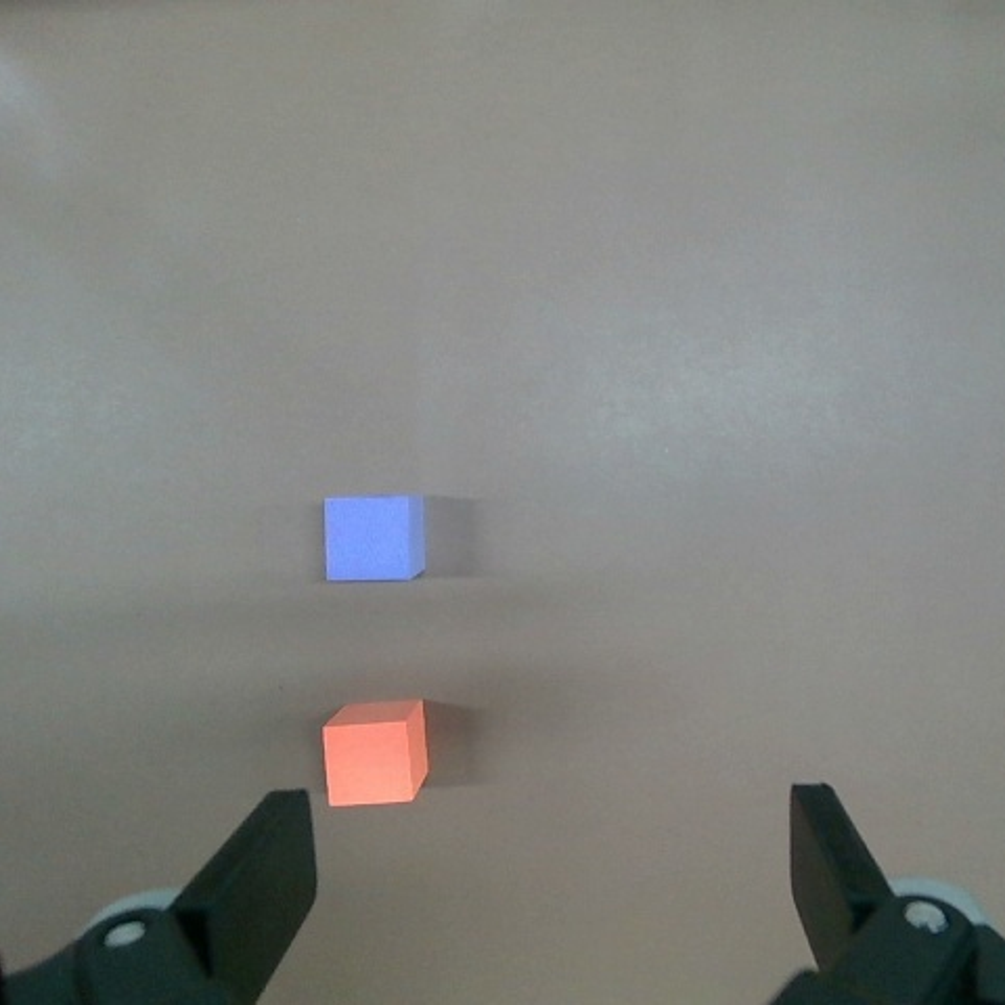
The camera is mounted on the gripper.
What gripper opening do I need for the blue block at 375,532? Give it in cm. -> 6.9 centimeters
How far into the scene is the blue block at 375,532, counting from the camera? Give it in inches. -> 22.8 inches
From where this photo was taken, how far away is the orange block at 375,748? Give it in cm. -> 59.1 centimeters
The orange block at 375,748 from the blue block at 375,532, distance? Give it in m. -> 0.159 meters
